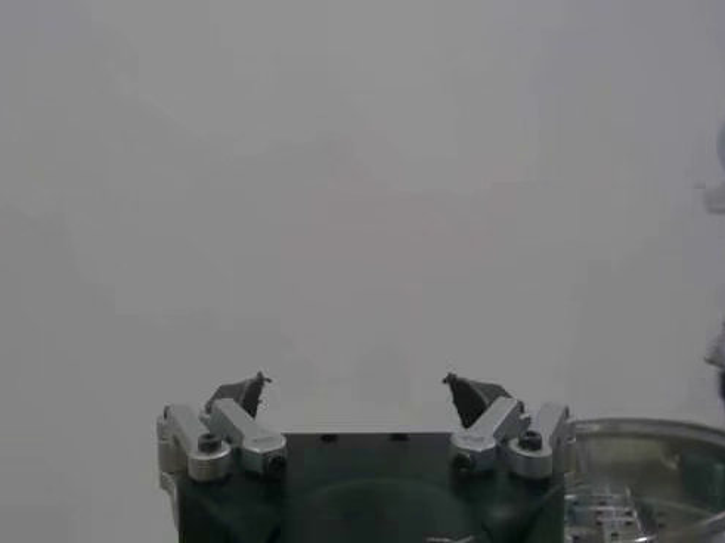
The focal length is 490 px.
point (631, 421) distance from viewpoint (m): 0.478
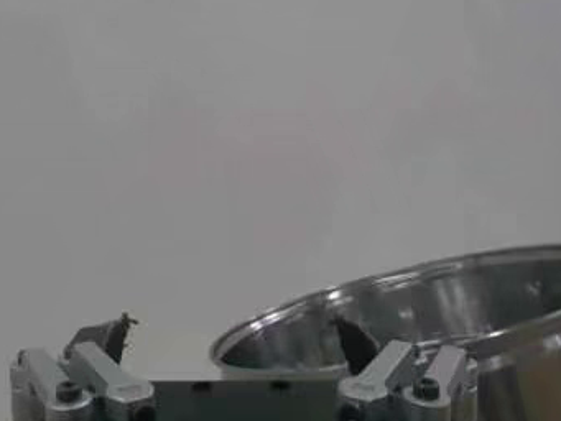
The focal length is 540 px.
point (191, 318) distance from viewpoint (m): 0.691
